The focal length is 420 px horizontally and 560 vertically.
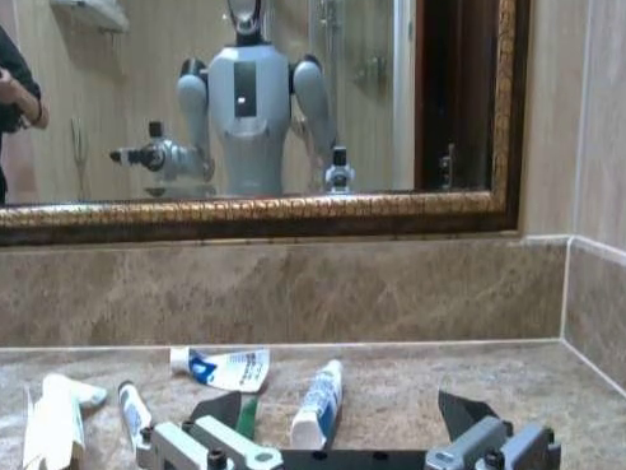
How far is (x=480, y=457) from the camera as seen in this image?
0.130m

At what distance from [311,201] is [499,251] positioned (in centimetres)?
26.4

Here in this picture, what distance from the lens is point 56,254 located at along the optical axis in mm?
596

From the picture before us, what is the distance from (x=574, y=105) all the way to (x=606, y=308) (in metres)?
0.221

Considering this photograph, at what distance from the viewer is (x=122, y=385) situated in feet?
1.592

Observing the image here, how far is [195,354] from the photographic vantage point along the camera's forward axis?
20.60 inches

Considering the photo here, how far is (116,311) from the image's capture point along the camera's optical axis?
595 mm

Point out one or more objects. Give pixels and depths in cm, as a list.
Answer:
- thin tube (134, 410): 43.4 cm
- sachet (51, 428): 37.4 cm
- packet (222, 368): 50.8 cm
- bottle (318, 405): 38.7 cm

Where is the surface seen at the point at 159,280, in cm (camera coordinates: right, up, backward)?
(-21.8, -5.0, -58.9)

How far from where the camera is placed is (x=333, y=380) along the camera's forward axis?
439mm

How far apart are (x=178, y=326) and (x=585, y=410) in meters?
0.519

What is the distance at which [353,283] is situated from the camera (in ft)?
1.883

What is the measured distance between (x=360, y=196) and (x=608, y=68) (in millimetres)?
371

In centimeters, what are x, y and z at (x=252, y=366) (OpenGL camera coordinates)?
(-7.5, -12.2, -50.6)

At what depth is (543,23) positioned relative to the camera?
1.866 feet
